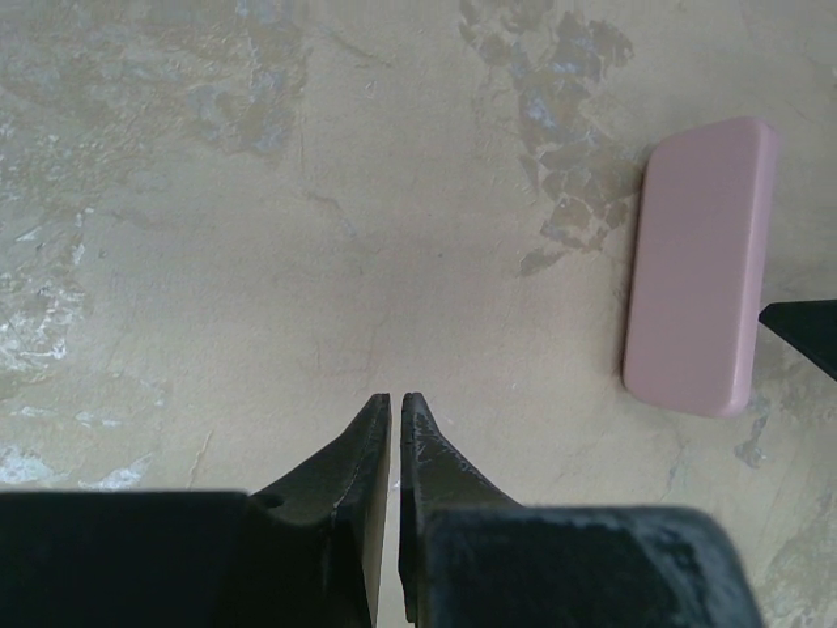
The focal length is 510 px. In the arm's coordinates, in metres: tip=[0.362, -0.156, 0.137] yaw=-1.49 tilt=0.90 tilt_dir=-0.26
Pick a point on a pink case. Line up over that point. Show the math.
Pink case: at (708, 190)
Spot straight below the gripper: (315, 366)
Offset right in the image ~ 0.202 m
Offset up in the image ~ 0.096 m
Image right, in the arm's axes = (cos(yaw), sin(yaw)) = (cos(-1.49), sin(-1.49)) = (0.081, -0.997)
Image up, in the arm's axes = (-sin(yaw), cos(yaw)) = (0.997, 0.081)
Move = offset right * image right + offset up * image up = 0.202 * (0.081, -0.997) + 0.096 * (0.997, 0.081) = (0.112, -0.194) m
New position = tip + move = (0.362, -0.156) + (0.112, -0.194) = (0.474, -0.350) m
Length of the move = sqrt(0.112**2 + (-0.194)**2) = 0.224 m
Lined up before the move (within 0.02 m)? 0.224 >= 0.02, so no
